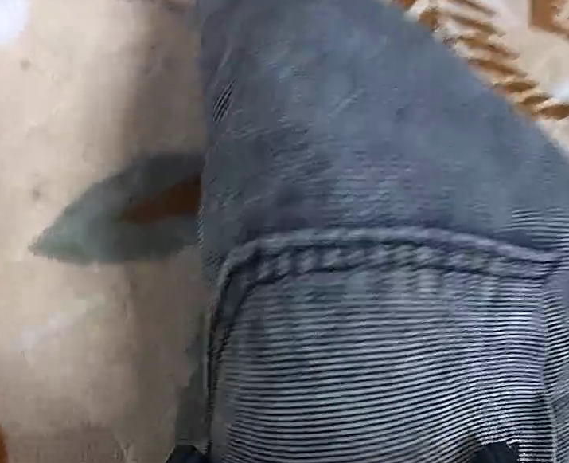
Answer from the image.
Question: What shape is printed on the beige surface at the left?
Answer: a grey-green leaf with some brown

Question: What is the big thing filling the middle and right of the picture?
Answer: a grey-blue garment, likely pants

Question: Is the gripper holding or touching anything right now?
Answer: Its dark tips are by the grey-blue garment, but it isn't clear whether they are gripping it.

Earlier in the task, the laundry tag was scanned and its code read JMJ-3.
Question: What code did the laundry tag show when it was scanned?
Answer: The laundry tag's code was JMJ-3.

Question: Is the spot at pixel <119, 338> out past 7 centimetres from the camera? Return a boolean.
Answer: True

